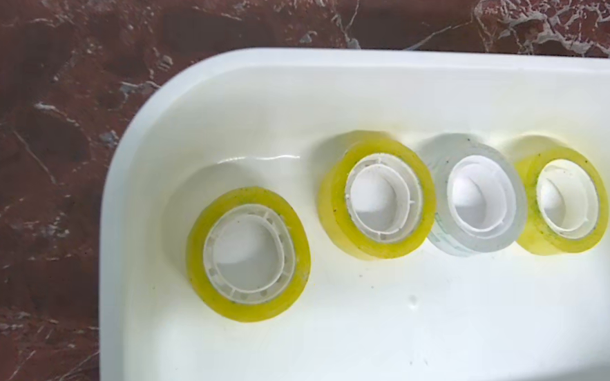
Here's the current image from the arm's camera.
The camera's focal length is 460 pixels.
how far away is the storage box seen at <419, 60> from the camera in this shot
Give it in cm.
Approx. 16.0 centimeters

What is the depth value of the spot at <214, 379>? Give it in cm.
Approx. 18.4 centimeters

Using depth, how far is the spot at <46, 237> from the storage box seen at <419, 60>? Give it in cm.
Approx. 15.2 centimeters

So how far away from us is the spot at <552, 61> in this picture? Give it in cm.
Approx. 17.6 centimeters

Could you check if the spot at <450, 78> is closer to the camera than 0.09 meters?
Nope

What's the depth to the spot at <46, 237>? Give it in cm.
Approx. 17.8 centimeters

